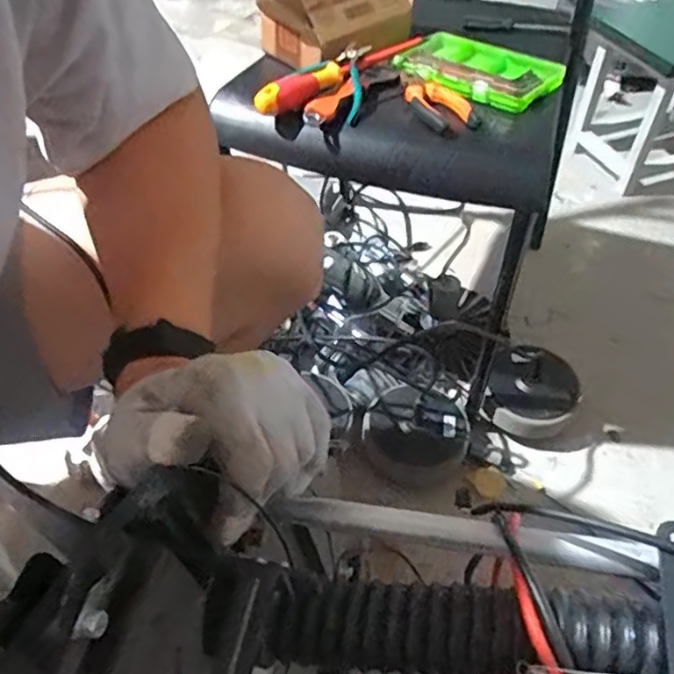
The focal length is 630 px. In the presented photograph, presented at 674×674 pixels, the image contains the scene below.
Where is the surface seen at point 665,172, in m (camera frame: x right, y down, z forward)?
(0.719, -0.360, 1.376)

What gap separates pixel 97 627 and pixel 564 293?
3.584ft

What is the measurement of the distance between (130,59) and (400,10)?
1.684 ft

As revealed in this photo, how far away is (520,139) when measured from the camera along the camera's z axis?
69.6cm

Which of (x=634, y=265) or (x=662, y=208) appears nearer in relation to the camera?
(x=634, y=265)

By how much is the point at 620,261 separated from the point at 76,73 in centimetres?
110.8

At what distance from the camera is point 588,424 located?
957 millimetres

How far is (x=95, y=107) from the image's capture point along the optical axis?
35.7 centimetres

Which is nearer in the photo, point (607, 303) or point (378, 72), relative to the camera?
point (378, 72)

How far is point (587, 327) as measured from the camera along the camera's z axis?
1.152 meters

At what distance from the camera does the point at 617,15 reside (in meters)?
1.584

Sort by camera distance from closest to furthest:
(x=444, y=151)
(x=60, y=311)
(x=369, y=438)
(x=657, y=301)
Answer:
(x=60, y=311) → (x=444, y=151) → (x=369, y=438) → (x=657, y=301)

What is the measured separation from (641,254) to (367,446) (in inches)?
28.09

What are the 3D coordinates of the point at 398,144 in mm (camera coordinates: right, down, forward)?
(70, -218, 712)

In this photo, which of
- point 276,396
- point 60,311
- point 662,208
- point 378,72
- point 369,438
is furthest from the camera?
point 662,208

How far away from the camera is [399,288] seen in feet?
3.714

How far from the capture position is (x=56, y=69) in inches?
12.79

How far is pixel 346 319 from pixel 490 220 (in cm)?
52.3

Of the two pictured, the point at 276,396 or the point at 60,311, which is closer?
the point at 276,396

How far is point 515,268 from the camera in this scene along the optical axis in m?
0.723

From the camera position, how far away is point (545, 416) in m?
0.897

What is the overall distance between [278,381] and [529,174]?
0.488 m

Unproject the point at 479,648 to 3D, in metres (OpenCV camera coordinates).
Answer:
(0.065, 0.143, 0.289)
